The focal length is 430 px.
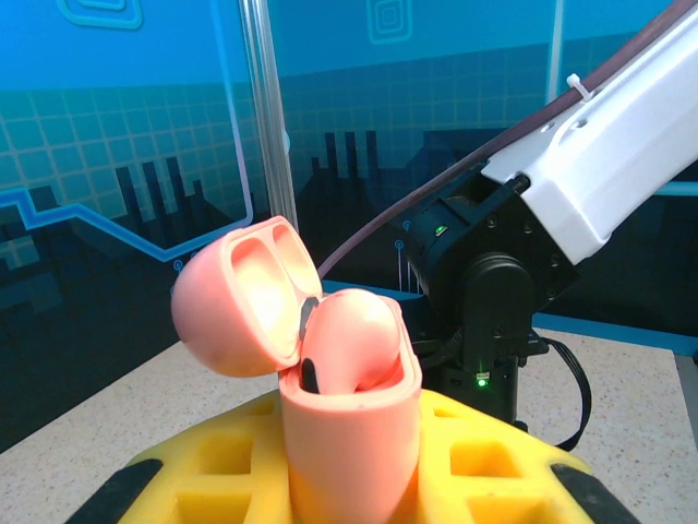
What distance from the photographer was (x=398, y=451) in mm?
57

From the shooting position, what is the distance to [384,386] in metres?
0.06

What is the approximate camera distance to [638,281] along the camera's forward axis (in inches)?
24.28

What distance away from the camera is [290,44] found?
76.4 cm

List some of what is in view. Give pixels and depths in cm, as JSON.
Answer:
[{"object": "pink case", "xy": [351, 437], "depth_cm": 5.4}]

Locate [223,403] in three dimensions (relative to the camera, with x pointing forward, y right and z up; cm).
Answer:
(55.4, -16.5, -18.6)

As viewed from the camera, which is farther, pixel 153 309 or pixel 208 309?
pixel 153 309

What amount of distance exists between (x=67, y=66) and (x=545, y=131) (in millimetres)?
587

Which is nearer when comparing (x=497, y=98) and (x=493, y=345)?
(x=493, y=345)

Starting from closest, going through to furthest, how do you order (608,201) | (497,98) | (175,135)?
(608,201), (497,98), (175,135)

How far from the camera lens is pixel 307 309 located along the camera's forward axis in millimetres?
80

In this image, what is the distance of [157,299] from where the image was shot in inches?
26.56

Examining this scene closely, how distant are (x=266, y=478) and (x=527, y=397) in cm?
51.9

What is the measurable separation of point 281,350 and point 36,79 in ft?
2.03

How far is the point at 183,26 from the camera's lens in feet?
2.18

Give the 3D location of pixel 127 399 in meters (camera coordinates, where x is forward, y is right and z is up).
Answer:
(0.579, -0.305, -0.189)

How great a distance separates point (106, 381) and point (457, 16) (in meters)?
0.74

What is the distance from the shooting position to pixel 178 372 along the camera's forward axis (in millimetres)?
630
